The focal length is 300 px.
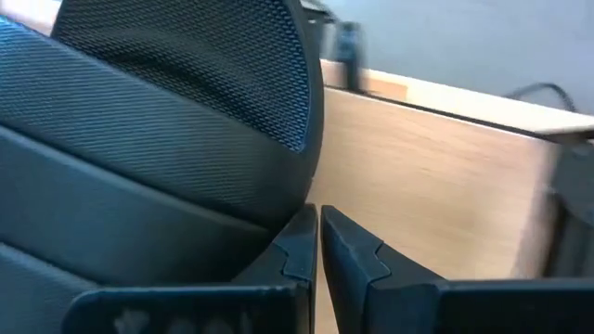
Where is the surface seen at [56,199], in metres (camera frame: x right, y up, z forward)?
(-0.073, -0.010, 0.091)

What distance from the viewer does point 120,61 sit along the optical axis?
0.10 m

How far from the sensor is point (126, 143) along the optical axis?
0.09 meters

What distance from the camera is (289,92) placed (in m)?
0.11

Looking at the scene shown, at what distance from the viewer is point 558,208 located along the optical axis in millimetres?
242

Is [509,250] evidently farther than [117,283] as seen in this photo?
Yes

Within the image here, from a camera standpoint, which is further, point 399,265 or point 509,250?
point 509,250

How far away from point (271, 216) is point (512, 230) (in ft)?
0.77

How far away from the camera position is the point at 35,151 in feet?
0.29

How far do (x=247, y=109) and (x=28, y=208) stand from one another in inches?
2.93

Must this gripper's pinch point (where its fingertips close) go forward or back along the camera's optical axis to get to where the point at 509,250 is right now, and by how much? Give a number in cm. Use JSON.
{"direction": "forward", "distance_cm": 13.7}

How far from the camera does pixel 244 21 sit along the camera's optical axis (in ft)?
0.35

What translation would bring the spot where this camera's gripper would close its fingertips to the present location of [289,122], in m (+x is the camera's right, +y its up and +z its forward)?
(-0.013, 0.035, 0.002)

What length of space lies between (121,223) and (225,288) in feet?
0.24

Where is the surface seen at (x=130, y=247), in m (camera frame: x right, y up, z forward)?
(-0.051, -0.025, 0.093)

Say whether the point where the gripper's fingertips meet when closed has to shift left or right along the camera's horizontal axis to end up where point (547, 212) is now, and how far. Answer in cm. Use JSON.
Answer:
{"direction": "right", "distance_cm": 19.4}

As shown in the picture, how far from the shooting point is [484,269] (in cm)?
24.9

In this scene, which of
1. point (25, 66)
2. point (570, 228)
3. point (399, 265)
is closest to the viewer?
point (399, 265)

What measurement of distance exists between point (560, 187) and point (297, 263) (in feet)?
0.89

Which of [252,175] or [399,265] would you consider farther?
[252,175]

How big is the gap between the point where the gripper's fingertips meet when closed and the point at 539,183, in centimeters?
22.7

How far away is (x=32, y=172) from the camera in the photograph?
9.0 cm

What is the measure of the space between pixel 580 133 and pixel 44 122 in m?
0.34

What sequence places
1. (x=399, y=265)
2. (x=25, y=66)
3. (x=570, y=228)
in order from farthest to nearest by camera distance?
(x=570, y=228) > (x=25, y=66) > (x=399, y=265)

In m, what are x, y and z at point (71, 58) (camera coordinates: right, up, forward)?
(-0.068, 0.033, 0.091)

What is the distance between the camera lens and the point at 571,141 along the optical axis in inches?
9.26
